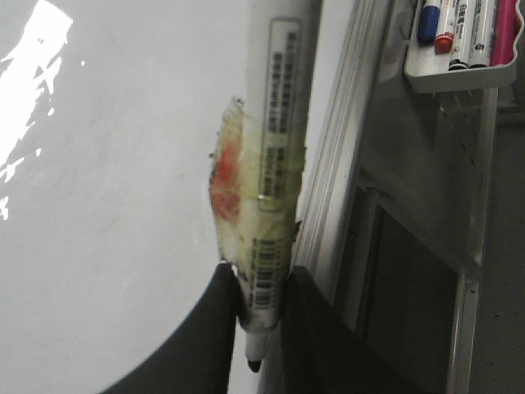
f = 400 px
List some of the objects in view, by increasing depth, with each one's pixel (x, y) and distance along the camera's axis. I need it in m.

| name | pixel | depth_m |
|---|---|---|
| whiteboard | [111, 112] | 0.180 |
| pink marker | [504, 29] | 0.331 |
| white marker tray | [426, 71] | 0.366 |
| blue capped marker | [429, 15] | 0.374 |

